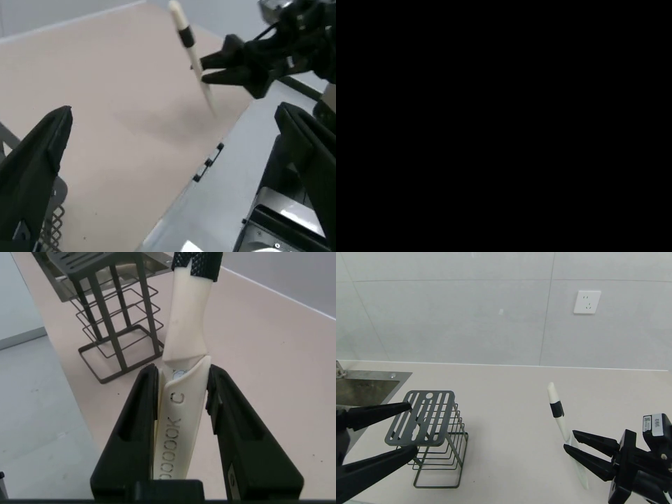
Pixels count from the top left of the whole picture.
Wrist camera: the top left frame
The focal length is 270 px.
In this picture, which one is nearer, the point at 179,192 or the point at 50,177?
the point at 50,177

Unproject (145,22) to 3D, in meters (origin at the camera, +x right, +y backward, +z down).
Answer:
(-0.088, -1.033, -0.393)

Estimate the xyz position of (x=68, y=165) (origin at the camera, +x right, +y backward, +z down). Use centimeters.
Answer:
(-17.7, -47.3, 7.0)

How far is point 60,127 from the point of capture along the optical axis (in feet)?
0.371

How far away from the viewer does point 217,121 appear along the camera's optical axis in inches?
27.46

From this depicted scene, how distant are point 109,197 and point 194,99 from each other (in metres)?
0.388

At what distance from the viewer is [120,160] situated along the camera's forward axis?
20.24 inches

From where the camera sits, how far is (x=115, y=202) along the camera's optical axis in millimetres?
448

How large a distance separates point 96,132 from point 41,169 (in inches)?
18.31

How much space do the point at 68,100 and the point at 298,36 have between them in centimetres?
45.5

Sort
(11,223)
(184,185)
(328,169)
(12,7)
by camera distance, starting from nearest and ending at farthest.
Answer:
(11,223)
(328,169)
(184,185)
(12,7)

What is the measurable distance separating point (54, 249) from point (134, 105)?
14.38 inches

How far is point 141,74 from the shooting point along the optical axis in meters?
0.756

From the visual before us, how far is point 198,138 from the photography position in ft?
2.074

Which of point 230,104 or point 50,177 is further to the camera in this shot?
point 230,104

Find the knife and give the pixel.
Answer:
[190, 52]

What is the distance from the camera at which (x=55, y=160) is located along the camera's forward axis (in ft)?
0.351

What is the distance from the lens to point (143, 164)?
52.5 centimetres
